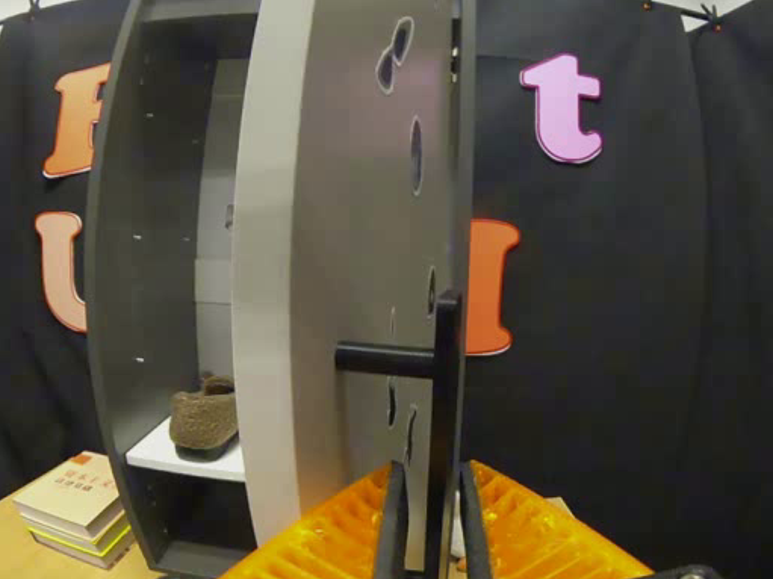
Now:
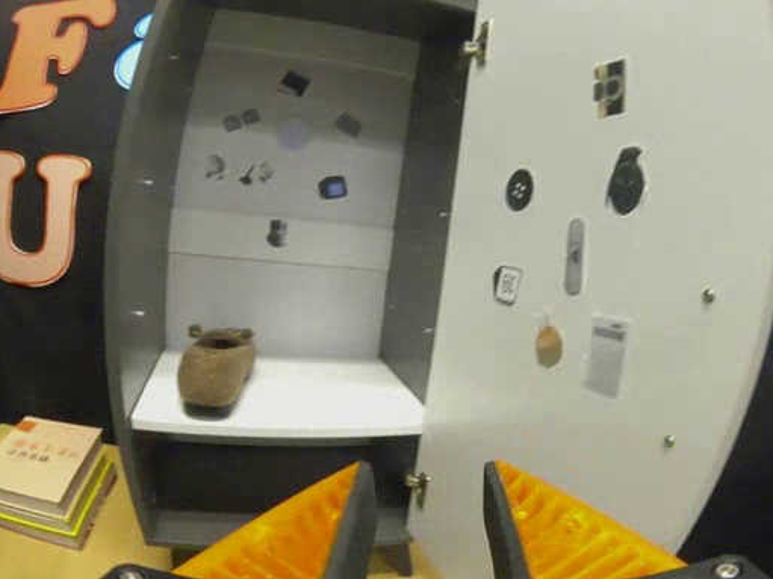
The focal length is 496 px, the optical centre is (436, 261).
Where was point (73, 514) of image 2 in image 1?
[104, 537]
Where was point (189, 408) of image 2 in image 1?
[179, 450]
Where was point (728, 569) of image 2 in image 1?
on the gripper
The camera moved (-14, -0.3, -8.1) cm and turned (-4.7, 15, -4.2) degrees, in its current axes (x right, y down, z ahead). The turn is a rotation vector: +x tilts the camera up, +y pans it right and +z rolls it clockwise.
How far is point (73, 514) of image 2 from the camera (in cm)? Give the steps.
In image 1: (104, 537)
Lens distortion: too large to triangulate
Estimated depth: about 46.5 cm
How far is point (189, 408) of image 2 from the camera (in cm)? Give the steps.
In image 1: (179, 450)
Lens distortion: too large to triangulate
Estimated depth: about 47.5 cm
